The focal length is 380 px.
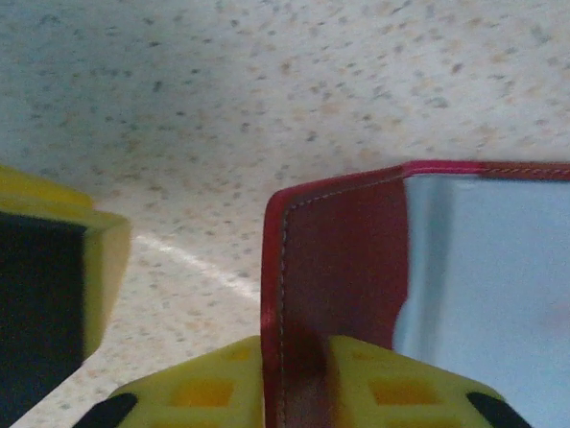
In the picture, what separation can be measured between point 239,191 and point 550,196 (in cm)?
10.9

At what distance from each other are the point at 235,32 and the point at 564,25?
4.16 inches

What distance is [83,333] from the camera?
0.090 metres

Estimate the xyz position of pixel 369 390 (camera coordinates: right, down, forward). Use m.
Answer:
(0.015, 0.031, 0.065)

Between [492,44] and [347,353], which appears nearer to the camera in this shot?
[347,353]

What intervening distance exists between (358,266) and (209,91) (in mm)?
81

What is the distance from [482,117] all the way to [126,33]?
12.8 centimetres

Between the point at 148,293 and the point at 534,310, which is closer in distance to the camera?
the point at 534,310

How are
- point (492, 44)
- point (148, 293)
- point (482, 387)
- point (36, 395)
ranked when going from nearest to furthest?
point (482, 387), point (36, 395), point (492, 44), point (148, 293)

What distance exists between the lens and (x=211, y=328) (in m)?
0.156

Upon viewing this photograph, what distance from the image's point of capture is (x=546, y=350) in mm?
132

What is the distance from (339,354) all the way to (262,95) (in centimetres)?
9.2

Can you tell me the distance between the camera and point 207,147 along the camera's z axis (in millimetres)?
139

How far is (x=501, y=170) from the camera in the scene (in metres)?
0.125

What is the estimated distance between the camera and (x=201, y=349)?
159 mm

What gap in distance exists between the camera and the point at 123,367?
16.6 cm

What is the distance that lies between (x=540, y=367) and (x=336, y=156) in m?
0.106

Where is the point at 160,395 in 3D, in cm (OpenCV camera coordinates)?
(-2.1, 3.1, 6.4)

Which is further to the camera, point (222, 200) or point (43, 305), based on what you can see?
point (222, 200)

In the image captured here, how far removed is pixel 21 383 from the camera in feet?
0.263

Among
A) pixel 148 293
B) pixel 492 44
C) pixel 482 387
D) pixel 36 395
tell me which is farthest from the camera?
pixel 148 293

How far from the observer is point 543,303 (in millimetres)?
131

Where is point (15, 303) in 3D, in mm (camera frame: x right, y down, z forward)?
(-53, 18, 75)
